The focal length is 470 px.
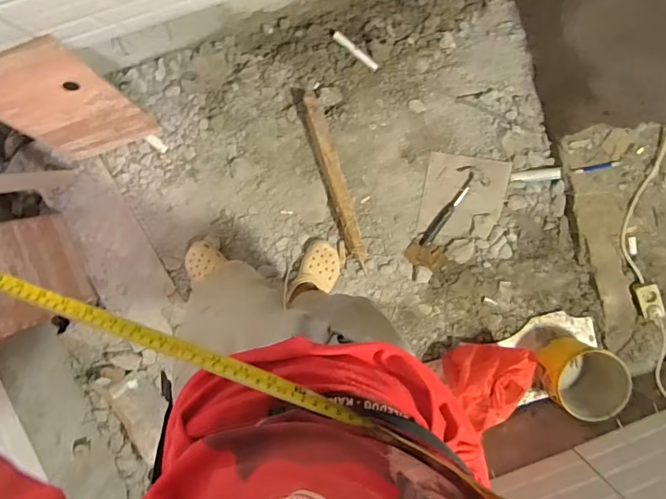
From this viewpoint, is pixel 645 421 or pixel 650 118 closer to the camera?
pixel 650 118

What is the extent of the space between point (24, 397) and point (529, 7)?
1.63 metres

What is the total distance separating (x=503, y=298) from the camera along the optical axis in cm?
145.0

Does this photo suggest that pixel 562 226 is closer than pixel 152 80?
No

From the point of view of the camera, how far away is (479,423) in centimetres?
126.3

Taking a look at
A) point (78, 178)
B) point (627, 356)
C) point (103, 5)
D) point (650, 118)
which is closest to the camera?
point (103, 5)

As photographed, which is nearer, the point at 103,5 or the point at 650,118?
the point at 103,5

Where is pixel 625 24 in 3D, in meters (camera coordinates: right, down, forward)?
(0.600, -0.463, 0.955)

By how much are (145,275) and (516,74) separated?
120.4 centimetres

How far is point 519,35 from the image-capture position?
4.297 ft

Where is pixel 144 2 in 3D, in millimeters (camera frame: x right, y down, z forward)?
(-353, -464, 887)

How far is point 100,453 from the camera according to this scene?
4.629 feet

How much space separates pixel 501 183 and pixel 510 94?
0.26 metres

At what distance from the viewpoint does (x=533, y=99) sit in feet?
4.44

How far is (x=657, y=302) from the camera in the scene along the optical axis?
4.519 ft

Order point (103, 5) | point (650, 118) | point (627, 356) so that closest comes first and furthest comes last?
point (103, 5)
point (650, 118)
point (627, 356)

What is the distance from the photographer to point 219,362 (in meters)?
0.39

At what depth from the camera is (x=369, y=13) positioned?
131.2cm

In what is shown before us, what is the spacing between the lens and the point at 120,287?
1.34 metres

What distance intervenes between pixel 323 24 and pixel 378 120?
12.28 inches

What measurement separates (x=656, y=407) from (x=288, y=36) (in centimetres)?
141.2

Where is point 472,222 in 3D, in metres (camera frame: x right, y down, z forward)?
(0.420, -0.083, 1.411)

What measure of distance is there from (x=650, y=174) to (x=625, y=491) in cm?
88.8
